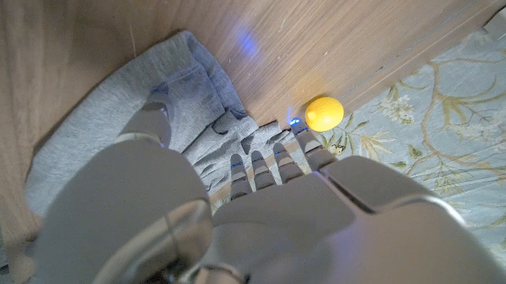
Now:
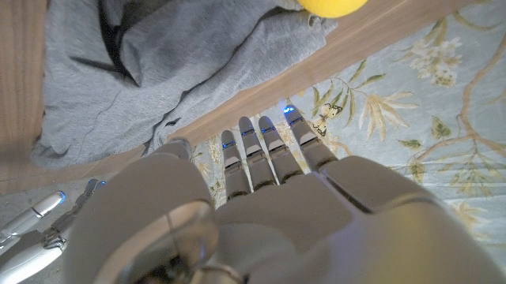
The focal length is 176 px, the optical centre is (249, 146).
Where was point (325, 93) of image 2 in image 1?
[330, 138]
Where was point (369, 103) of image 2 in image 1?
[363, 141]
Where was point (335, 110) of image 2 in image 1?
[340, 149]
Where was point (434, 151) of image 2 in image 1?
[416, 167]
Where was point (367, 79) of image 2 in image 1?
[357, 125]
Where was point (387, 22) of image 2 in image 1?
[358, 99]
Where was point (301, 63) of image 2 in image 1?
hidden
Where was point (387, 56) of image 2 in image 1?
[366, 109]
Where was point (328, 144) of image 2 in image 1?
hidden
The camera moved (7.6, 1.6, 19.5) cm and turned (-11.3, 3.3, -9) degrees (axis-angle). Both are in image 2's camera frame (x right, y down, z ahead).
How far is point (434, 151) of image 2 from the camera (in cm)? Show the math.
Same point in image 1: (416, 167)
Lens distortion: small
With the camera's turn undone = (416, 167) rotated by (11.3, -3.3, 9) degrees = (393, 156)
Parallax in x = 393 - 434 = -41 px
Pixels from centre = 393 - 249 = 144 px
Depth = (focal length * move right - pixels from centre * move ahead) / parallax = (176 * 7.6 - 144 * 19.5) / (-41) = (1337.6 - 2808) / (-41) = -1470.4 / (-41) = 35.9 cm
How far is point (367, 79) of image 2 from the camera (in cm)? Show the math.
Same point in image 1: (357, 125)
Lens distortion: small, but non-square pixels can throw off triangulation
Depth by eye ~ 41.9 cm
